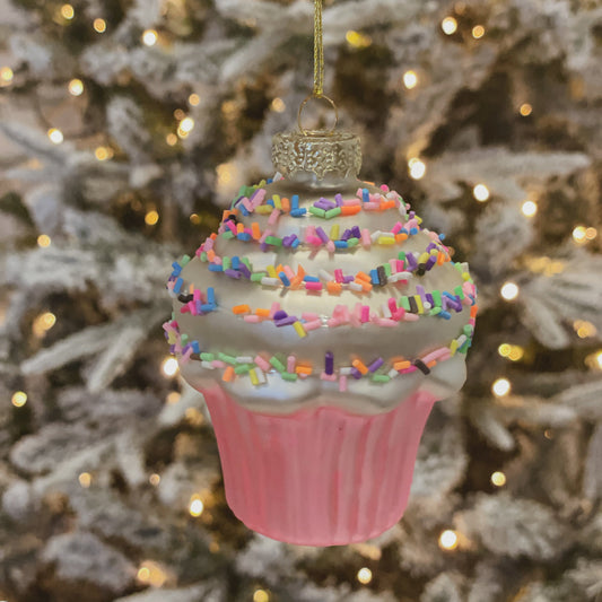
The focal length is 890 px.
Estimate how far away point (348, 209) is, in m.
0.214
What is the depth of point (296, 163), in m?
0.217
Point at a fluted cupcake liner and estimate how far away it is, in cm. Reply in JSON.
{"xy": [319, 468], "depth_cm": 22.0}
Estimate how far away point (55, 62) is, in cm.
29.3
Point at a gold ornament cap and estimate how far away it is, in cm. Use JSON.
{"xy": [317, 156], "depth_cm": 21.6}
